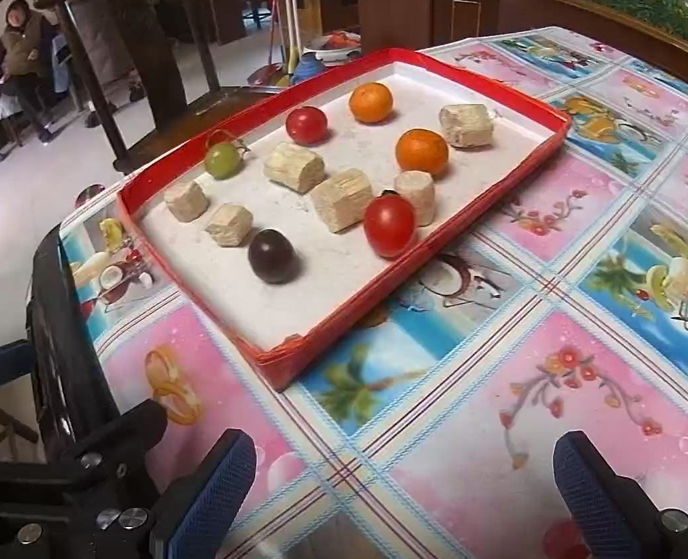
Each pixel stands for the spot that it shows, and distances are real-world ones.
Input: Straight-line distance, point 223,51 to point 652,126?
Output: 337 cm.
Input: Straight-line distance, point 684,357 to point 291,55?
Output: 219 cm.
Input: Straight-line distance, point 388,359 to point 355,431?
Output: 4 cm.
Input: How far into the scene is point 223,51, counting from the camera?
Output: 291 cm.
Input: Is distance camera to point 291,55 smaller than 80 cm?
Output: No.
